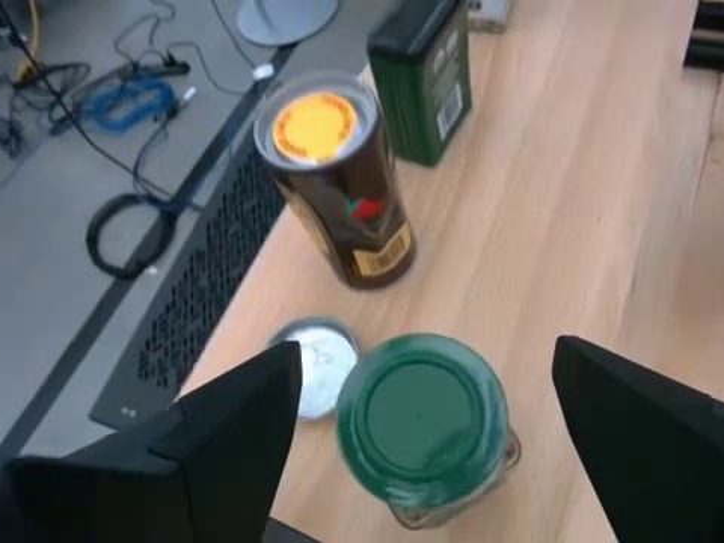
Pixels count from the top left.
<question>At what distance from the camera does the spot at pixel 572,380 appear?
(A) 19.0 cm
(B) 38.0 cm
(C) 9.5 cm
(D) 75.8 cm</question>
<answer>C</answer>
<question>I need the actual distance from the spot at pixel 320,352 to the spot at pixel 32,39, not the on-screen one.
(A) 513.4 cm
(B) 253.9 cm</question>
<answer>B</answer>
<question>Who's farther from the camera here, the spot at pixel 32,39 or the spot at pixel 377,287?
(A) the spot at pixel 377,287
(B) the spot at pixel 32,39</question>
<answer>B</answer>
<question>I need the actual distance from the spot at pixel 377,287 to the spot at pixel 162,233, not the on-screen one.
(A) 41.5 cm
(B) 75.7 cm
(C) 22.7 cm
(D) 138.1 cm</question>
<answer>D</answer>
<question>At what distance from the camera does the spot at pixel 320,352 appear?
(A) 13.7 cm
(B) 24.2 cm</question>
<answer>B</answer>
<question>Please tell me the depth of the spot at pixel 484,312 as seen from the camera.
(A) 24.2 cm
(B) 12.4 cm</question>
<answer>A</answer>
